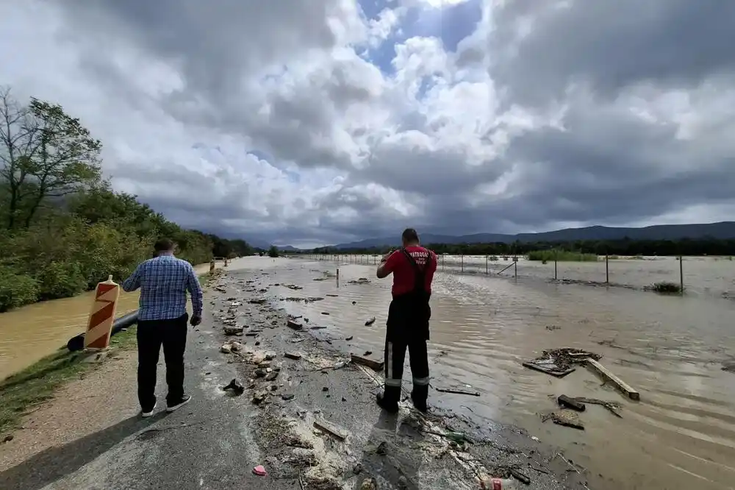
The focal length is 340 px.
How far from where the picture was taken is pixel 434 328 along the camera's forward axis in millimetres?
10859

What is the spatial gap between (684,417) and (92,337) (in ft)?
33.5

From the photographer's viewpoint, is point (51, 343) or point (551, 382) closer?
point (551, 382)

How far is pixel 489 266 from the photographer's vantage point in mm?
47250

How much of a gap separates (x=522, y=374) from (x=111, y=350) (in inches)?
324

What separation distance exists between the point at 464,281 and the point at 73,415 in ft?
87.8

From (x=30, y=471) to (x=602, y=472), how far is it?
214 inches

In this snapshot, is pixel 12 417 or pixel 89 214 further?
pixel 89 214

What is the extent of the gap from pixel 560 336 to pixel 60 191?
105ft

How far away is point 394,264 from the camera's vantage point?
454 centimetres

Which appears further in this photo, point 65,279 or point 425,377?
point 65,279

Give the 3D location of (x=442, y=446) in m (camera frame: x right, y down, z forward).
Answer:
(0.79, 2.12, 3.63)

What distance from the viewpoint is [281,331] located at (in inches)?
381

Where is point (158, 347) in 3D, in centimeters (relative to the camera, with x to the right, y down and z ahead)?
(-252, 124, 416)

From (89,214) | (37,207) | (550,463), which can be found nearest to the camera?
(550,463)

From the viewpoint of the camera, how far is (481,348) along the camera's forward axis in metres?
8.47

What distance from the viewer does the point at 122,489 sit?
2807 millimetres

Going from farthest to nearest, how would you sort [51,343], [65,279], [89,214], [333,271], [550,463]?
[333,271] → [89,214] → [65,279] → [51,343] → [550,463]

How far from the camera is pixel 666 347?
27.7 feet

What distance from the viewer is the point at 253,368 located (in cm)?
605

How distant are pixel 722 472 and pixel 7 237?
84.2 ft

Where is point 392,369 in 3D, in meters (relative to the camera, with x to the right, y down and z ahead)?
(0.32, 1.64, 4.54)

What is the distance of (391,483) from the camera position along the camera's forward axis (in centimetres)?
297
